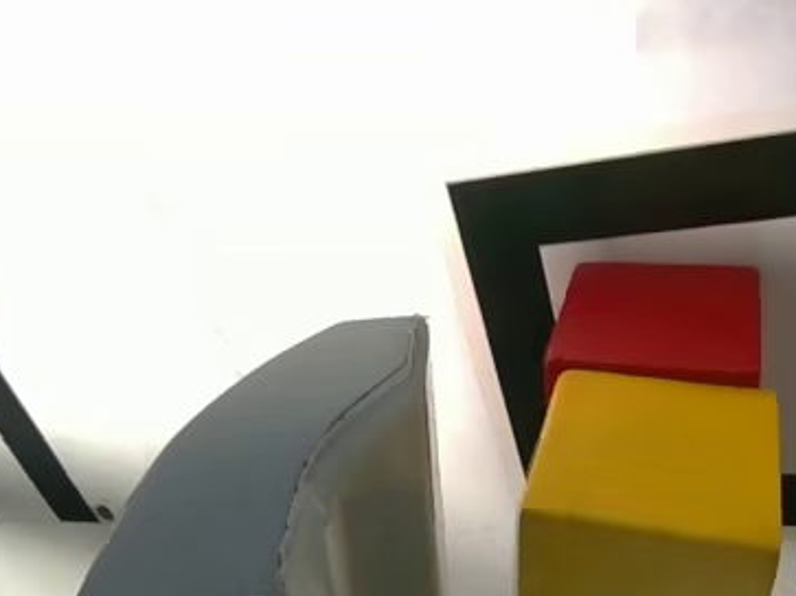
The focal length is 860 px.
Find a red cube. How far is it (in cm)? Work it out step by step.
Location: (647, 321)
Edges: (555, 330), (759, 330)
Apparent span = 759 − 555 = 204 px
Physical span ≈ 4.0 cm
Depth = focal length × physical span ÷ apparent span = 860 × 4.0 ÷ 204 = 16.9 cm
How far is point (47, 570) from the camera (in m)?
0.35
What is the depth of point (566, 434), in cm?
15.4
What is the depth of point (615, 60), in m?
0.17
